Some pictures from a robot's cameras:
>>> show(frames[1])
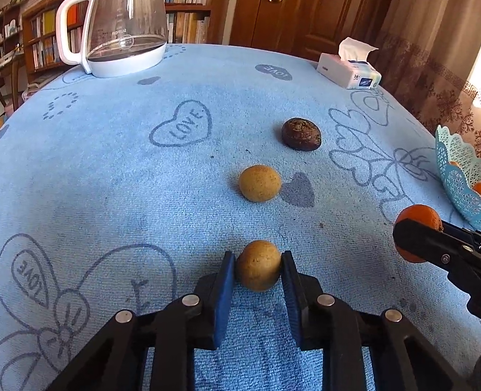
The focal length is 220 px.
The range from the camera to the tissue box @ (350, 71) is 345 mm.
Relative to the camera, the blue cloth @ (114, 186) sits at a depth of 150 mm.
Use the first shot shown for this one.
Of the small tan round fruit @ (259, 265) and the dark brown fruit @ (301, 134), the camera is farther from the dark brown fruit.
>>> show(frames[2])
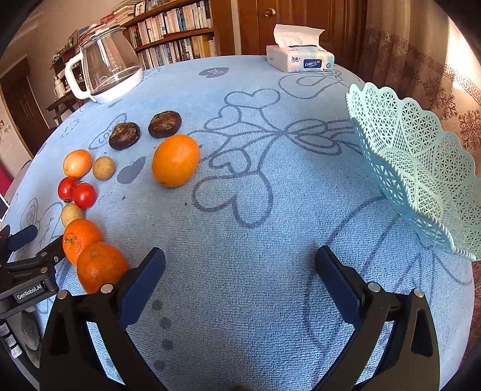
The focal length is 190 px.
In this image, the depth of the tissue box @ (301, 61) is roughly 278 mm.
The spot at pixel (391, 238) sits 104 mm from the camera.
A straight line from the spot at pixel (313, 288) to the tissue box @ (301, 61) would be 379 mm long.
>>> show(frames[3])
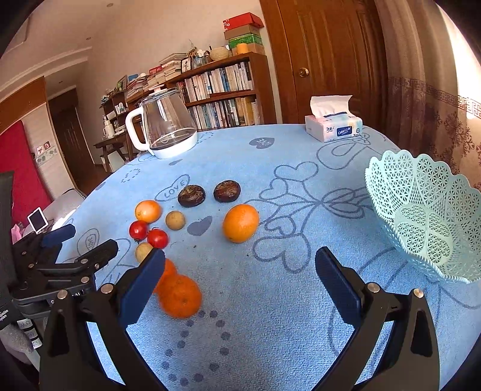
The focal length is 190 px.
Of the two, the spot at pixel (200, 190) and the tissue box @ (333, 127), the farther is the tissue box @ (333, 127).
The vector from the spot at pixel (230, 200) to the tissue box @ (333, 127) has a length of 295 mm.
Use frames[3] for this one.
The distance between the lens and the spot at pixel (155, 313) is 140 mm.
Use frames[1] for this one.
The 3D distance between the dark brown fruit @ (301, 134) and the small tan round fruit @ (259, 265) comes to 137 mm.
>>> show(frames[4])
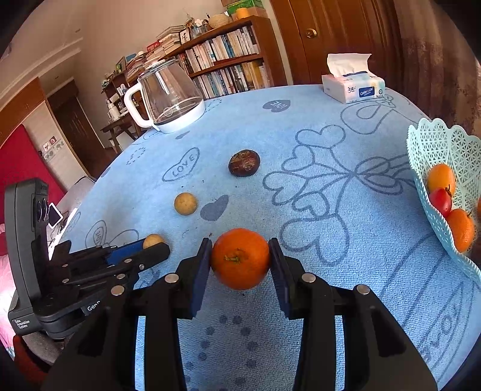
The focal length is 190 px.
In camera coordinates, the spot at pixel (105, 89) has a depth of 1967 mm.
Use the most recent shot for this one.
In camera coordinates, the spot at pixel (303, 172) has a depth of 203 mm.
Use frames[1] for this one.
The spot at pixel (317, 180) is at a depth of 186 mm.
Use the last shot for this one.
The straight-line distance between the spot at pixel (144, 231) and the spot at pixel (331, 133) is 293 mm.
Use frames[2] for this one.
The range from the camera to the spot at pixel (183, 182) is 142 mm.
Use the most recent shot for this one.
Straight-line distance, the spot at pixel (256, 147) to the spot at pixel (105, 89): 3183 mm.
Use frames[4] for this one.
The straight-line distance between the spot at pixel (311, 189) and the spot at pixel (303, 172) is 29 mm.
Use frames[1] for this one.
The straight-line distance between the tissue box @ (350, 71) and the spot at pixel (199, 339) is 459 mm.
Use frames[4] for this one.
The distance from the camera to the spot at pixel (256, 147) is 264 mm.
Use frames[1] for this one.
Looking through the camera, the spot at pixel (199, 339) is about 64 mm away.
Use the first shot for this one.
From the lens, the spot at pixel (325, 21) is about 908 mm away.
